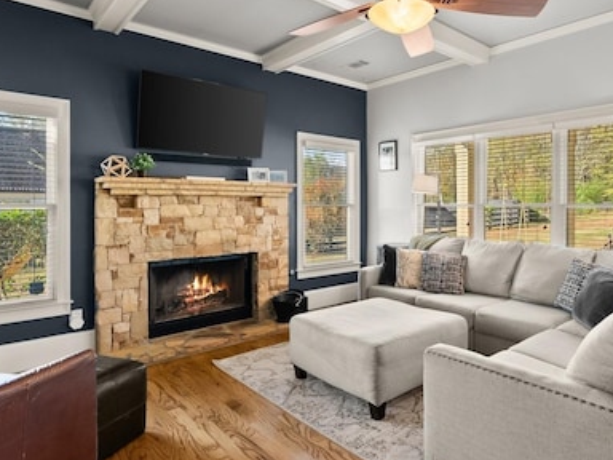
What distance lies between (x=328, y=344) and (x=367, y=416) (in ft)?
1.60

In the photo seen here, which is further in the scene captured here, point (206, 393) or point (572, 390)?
point (206, 393)

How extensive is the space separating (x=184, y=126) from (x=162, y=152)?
308 mm

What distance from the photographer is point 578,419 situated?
1457 mm

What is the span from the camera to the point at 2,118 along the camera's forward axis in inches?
143

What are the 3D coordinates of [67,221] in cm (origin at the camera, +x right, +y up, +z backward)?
(-184, 9, -390)

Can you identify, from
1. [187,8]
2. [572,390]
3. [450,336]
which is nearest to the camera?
[572,390]

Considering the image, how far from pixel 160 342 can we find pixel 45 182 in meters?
1.56

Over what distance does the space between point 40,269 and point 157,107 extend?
1570mm

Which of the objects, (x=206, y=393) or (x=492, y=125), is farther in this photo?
(x=492, y=125)

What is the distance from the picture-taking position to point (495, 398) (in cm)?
170

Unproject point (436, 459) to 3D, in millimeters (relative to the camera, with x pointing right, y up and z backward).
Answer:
(576, -990, -1967)

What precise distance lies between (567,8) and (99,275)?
4.28 metres

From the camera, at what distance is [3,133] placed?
3653 mm

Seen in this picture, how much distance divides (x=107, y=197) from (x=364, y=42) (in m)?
2.62

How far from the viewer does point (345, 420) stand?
8.80 ft

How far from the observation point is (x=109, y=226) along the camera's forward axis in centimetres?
396

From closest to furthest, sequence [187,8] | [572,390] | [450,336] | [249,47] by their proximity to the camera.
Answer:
[572,390]
[450,336]
[187,8]
[249,47]

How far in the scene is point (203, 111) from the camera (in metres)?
4.34

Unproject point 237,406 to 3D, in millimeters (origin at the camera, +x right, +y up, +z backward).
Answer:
(-404, -1087, -2986)

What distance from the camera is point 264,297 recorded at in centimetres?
479

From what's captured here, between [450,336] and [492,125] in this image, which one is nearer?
[450,336]

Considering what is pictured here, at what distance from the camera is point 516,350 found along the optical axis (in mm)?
2370
